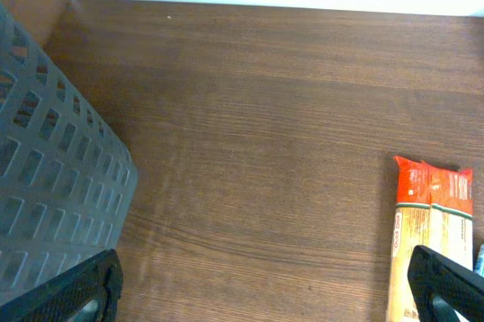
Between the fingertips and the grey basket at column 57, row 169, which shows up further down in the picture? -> The fingertips.
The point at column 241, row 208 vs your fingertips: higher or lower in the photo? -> Higher.
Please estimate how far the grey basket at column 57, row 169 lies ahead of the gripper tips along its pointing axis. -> 135 mm.
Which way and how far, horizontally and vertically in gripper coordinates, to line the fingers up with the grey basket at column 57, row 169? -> 169 mm left, 37 mm down.
